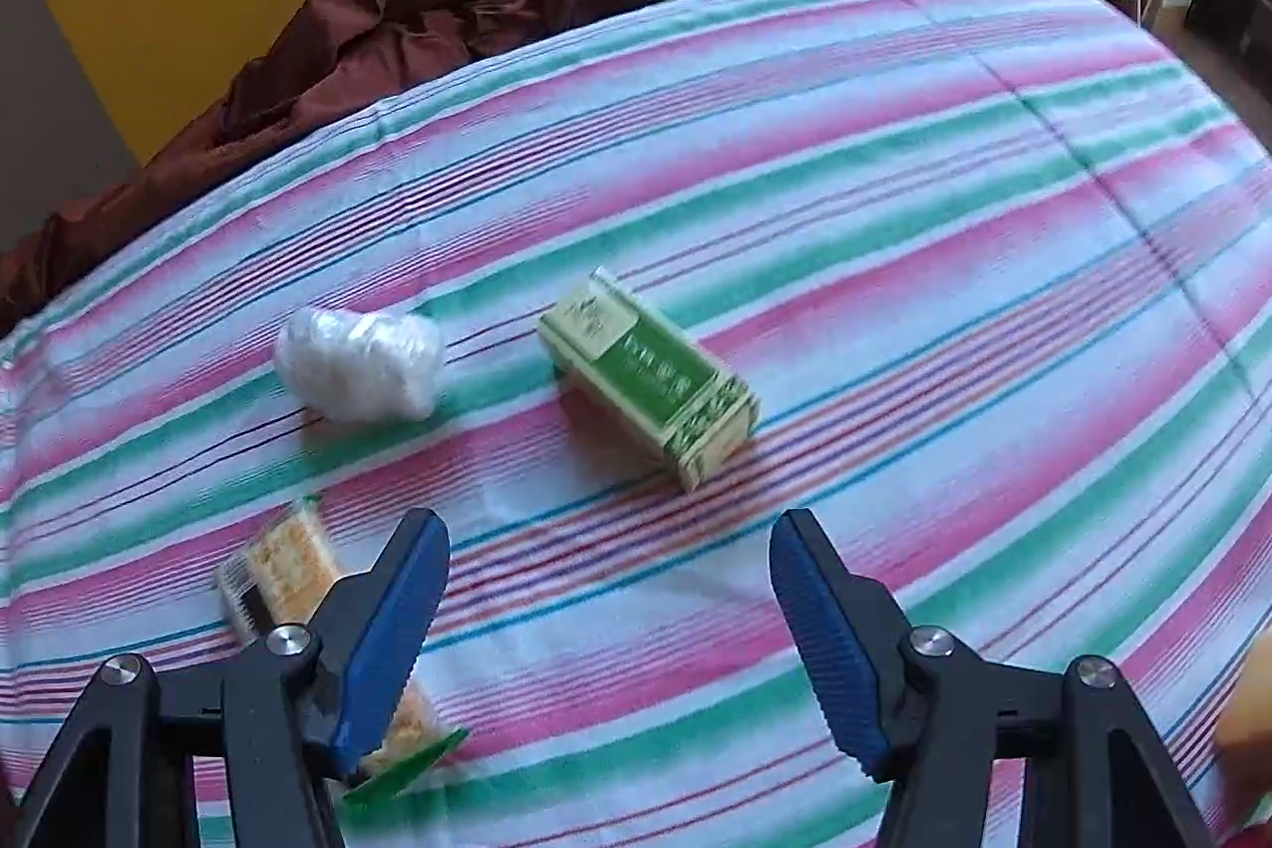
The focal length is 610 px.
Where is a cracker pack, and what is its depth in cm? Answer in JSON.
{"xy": [291, 560], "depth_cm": 18.3}
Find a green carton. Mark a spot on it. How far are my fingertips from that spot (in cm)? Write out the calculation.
Where the fingertips would meet: pixel (613, 522), depth: about 12.9 cm
Green carton: pixel (650, 395), depth: about 18.3 cm
Forward = object depth - fingertip depth = 18.3 - 12.9 = 5.4 cm
Right of the fingertips: about 1.2 cm
Down from the fingertips: about -2.4 cm
Total distance = sqrt(forward^2 + right^2 + down^2) = sqrt(5.4^2 + 1.2^2 + (-2.4)^2) = 6.0 cm
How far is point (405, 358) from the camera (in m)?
0.197
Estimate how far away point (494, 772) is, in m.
0.157
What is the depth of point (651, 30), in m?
0.326
